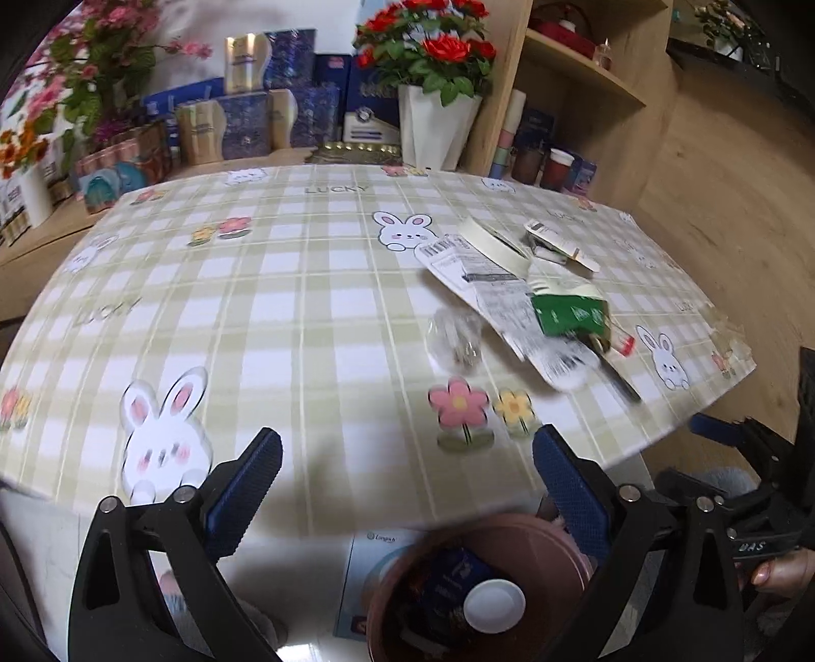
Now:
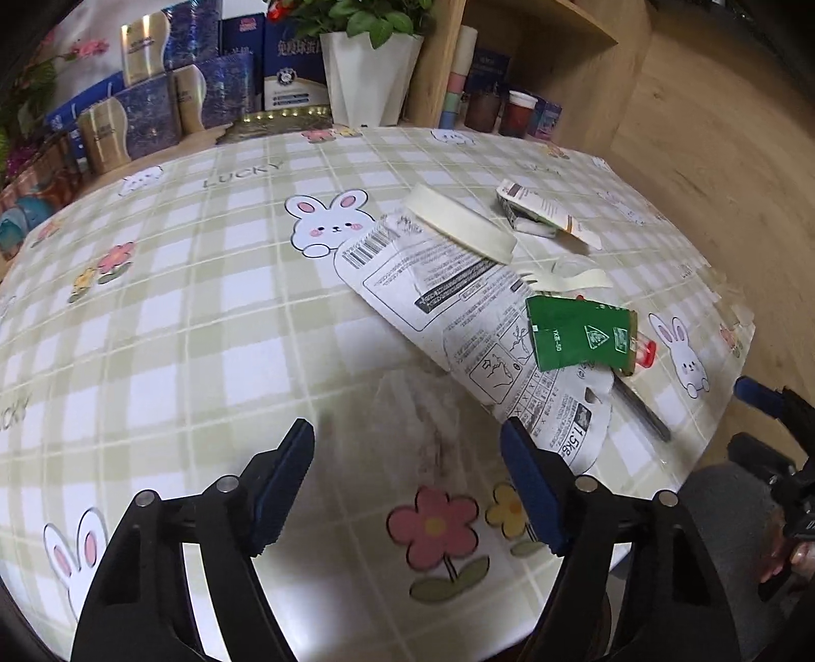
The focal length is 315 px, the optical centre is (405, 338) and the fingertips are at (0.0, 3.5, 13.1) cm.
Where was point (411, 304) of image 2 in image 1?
[459, 277]
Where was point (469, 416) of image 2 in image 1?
[488, 343]
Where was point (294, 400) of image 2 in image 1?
[378, 320]
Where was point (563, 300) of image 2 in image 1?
[560, 296]
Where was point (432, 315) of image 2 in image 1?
[471, 284]
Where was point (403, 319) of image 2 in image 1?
[453, 283]
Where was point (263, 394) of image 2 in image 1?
[358, 315]
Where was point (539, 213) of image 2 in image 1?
[553, 243]
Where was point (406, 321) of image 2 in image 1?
[455, 284]
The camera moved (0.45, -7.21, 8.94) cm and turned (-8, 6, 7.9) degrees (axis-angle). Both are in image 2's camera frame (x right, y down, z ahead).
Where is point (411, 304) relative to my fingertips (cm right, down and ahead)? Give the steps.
In image 1: (459, 277)
Lens distortion: small
Without the rotation = (459, 277) rotated by (8, -6, -7.9) degrees = (415, 226)
Parallax in y = 226 − 304 = -78 px
Pixels from centre = 226 − 338 = -112 px
Depth = (focal length × move down − pixels from centre × move ahead) ÷ parallax = (315 × (-7.21) − (-112) × 8.94) ÷ (-78) = (-2271.15 − (-1001.28)) ÷ (-78) = -1269.87 ÷ (-78) = 16.3 cm
Right of the camera = (x − centre x) × depth ÷ focal length = (411 − 405) × 16.3 ÷ 315 = 0.3 cm
Down from the camera = (y − centre y) × depth ÷ focal length = (304 − 338) × 16.3 ÷ 315 = -1.8 cm
Offset = (right, down, depth) − fingertips = (0.3, -1.8, 16.3) − (0.0, 3.5, 13.1) = (0.3, -5.3, 3.2) cm
Between the fingers? no
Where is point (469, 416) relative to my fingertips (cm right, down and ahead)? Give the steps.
In image 1: (488, 343)
Lens distortion: small
Without the rotation = (488, 343) rotated by (8, -6, -7.9) degrees = (451, 290)
Parallax in y = 290 − 416 = -126 px
Pixels from centre = 290 − 338 = -48 px
Depth = (focal length × move down − pixels from centre × move ahead) ÷ parallax = (315 × (-7.21) − (-48) × 8.94) ÷ (-126) = (-2271.15 − (-429.12)) ÷ (-126) = -1842.03 ÷ (-126) = 14.6 cm
Right of the camera ≈ 3.1 cm
Down from the camera ≈ 3.8 cm
Offset = (right, down, depth) − fingertips = (3.1, 3.8, 14.6) − (0.0, 3.5, 13.1) = (3.1, 0.3, 1.5) cm
Between the fingers? maybe
